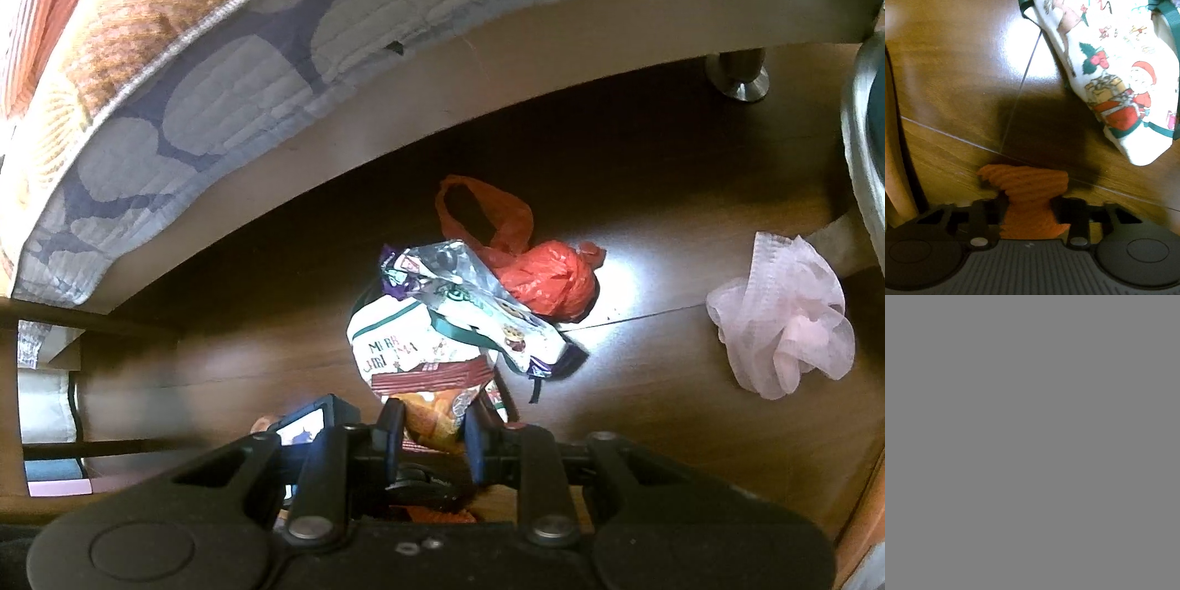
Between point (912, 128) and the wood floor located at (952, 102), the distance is 5.7 cm.
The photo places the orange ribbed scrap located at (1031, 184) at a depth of 12.7 cm.
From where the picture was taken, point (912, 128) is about 13.7 cm away.
